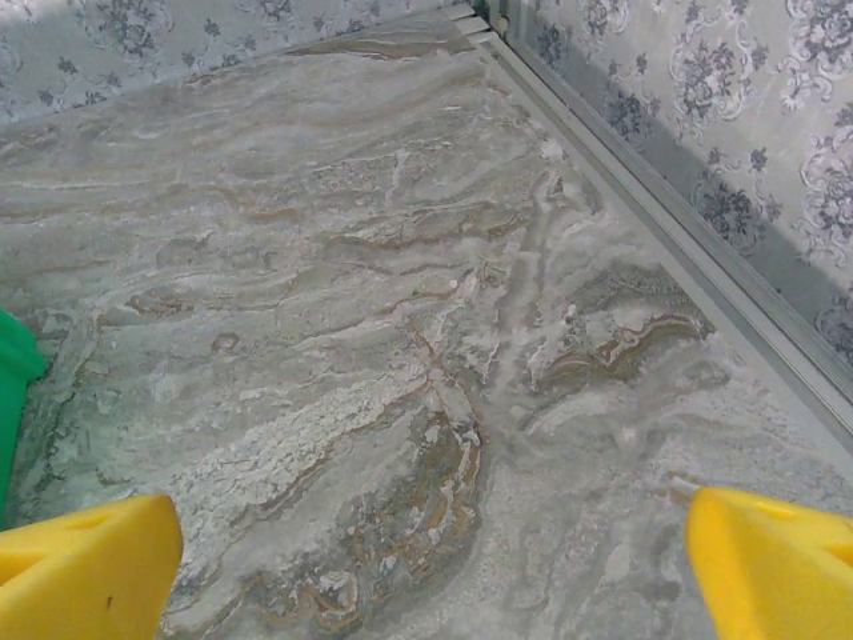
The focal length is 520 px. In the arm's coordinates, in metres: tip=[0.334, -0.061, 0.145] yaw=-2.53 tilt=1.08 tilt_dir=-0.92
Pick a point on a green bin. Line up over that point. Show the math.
Green bin: at (21, 363)
Spot straight below the gripper: (460, 612)
Gap right in the image ≈ -0.208 m
Gap up in the image ≈ 0.108 m
Image right, in the arm's axes = (cos(yaw), sin(yaw)) = (cos(-2.53), sin(-2.53)) = (-0.819, -0.574)
Image up, in the arm's axes = (-sin(yaw), cos(yaw)) = (0.574, -0.819)
Move = gap right × image right + gap up × image up = -0.208 × (-0.819, -0.574) + 0.108 × (0.574, -0.819) = (0.232, 0.031) m
New position = tip + move = (0.334, -0.061) + (0.232, 0.031) = (0.566, -0.030) m
Length of the move = √(0.232² + 0.031²) = 0.234 m
Lined up already (within 0.02 m)? 0.234 ≥ 0.02, so no
